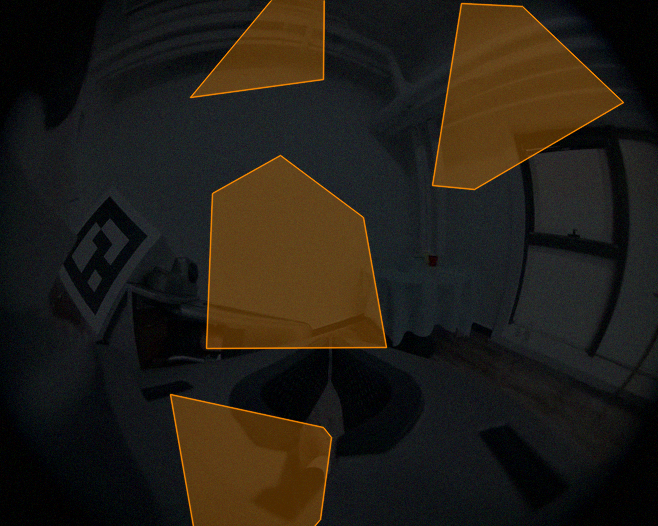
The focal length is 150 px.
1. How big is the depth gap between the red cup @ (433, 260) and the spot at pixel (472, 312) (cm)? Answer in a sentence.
The depth of the red cup @ (433, 260) exceeds that of the spot at pixel (472, 312) by 25.1 cm.
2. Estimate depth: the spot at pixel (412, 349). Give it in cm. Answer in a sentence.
Looking through the camera, the spot at pixel (412, 349) is about 105.5 cm away.
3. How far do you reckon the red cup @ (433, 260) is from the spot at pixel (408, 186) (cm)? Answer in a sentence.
From the red cup @ (433, 260) to the spot at pixel (408, 186) it is 110.8 cm.
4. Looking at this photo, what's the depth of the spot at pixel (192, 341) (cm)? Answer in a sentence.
Measured from the camera, the spot at pixel (192, 341) is 7.1 cm away.
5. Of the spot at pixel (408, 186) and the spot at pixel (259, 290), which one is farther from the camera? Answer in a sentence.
Of the spot at pixel (259, 290) and the spot at pixel (408, 186), the more distant from the viewpoint is the spot at pixel (408, 186).
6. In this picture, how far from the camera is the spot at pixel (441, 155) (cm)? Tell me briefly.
The depth of the spot at pixel (441, 155) is 101.3 cm.
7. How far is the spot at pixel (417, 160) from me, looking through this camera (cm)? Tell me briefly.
The spot at pixel (417, 160) sits 120.7 cm from the camera.
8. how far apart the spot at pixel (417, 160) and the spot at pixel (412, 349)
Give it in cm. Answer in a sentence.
The spot at pixel (417, 160) and the spot at pixel (412, 349) are 166.6 cm apart.
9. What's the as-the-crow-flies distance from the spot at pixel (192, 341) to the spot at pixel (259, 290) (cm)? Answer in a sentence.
Measured in 3D, the distance from the spot at pixel (192, 341) to the spot at pixel (259, 290) is 114.8 cm.
